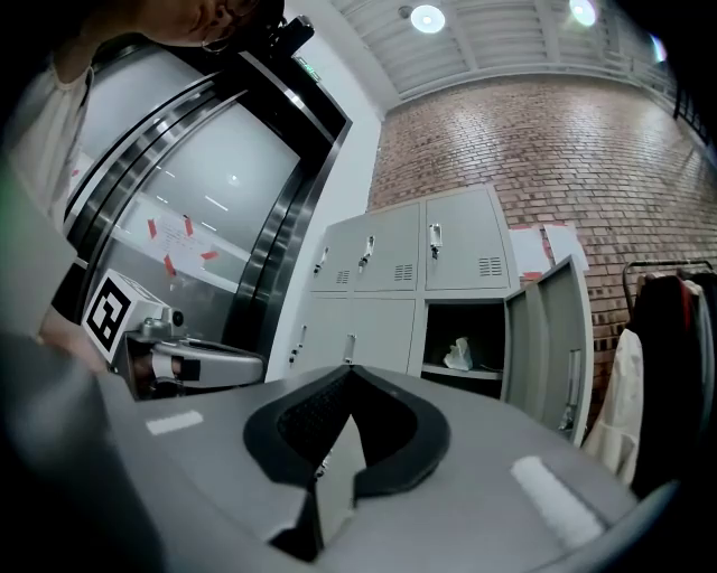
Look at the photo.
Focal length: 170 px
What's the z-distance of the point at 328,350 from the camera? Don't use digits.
Sixty-six centimetres

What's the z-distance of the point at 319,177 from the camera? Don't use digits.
One hundred one centimetres

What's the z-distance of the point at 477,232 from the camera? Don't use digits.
Fifty centimetres

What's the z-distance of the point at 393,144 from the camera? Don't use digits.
One hundred seventy centimetres

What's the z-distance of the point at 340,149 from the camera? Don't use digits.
One hundred nineteen centimetres

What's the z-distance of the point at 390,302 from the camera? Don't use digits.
Fifty-nine centimetres

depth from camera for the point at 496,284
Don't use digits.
Forty-two centimetres

